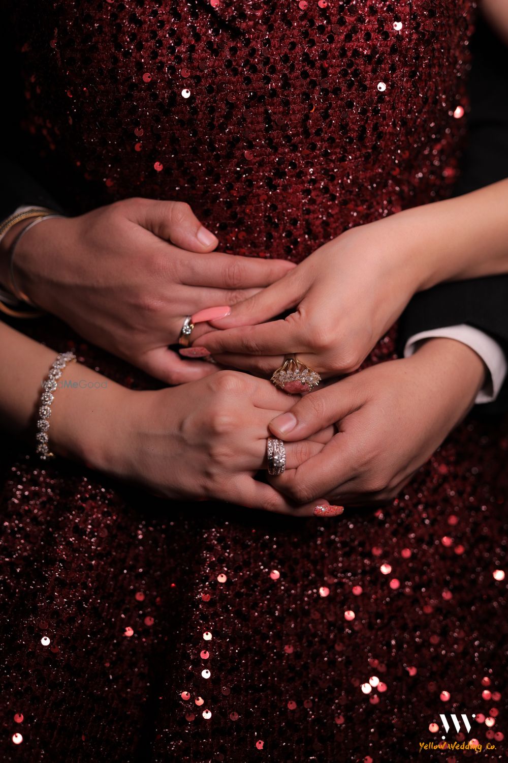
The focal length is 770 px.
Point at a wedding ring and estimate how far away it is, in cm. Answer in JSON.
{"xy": [294, 376], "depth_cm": 43.8}
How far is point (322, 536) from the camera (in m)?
0.468
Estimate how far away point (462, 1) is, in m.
0.468
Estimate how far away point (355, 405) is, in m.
0.434
